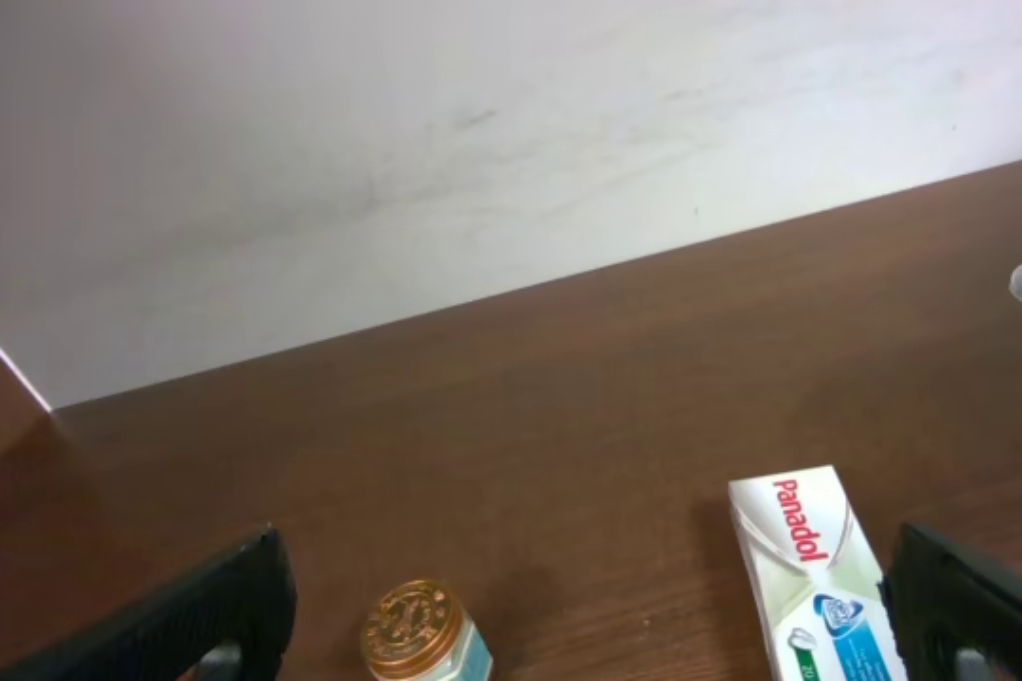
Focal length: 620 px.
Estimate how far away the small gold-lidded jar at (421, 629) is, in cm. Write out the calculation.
True size ~ 4.5 cm
Edge pixels: (363, 629), (476, 629)
Apparent size = 476 - 363 = 113 px
Depth = focal length * true size / apparent size = 620 * 4.5 / 113 = 24.7 cm
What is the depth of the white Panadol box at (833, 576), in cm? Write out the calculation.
True size ~ 5.1 cm
Edge pixels: (753, 595), (878, 566)
Apparent size = sqrt((878 - 753)**2 + (595 - 566)**2) = 128 px
Depth = focal length * true size / apparent size = 620 * 5.1 / 128 = 24.7 cm
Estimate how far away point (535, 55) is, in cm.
54.1
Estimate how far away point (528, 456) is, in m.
0.400
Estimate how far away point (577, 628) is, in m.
0.283
